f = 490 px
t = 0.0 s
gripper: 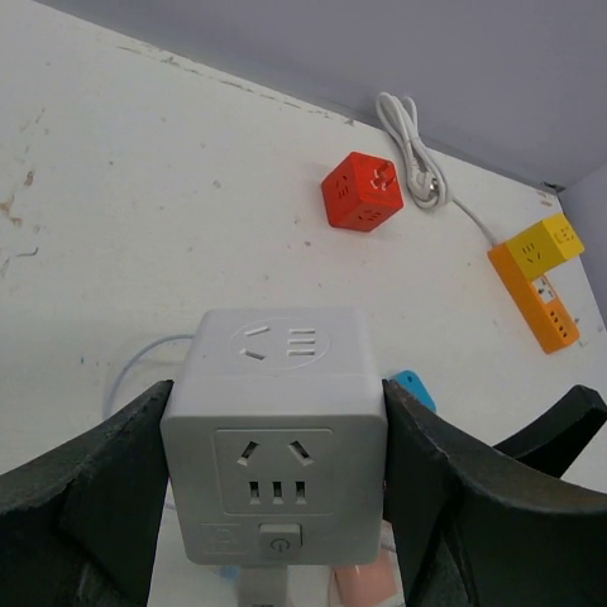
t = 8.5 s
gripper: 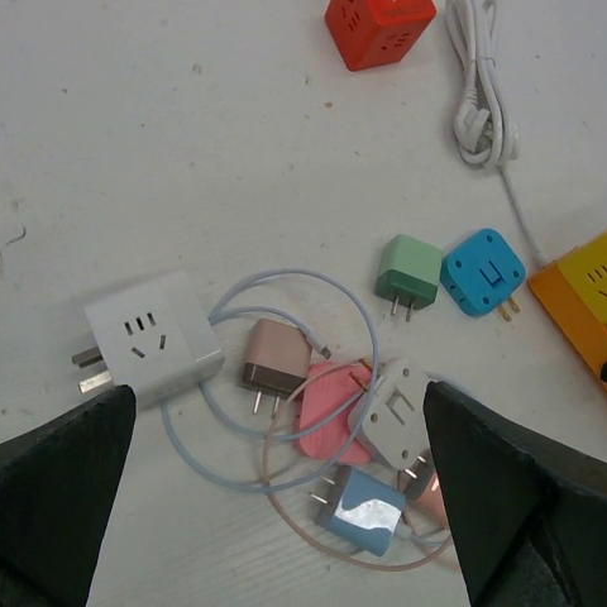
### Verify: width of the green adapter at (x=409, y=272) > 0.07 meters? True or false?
False.

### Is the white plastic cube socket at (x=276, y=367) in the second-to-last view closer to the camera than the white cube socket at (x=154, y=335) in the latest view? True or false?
True.

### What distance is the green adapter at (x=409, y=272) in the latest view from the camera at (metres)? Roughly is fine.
0.36 meters.

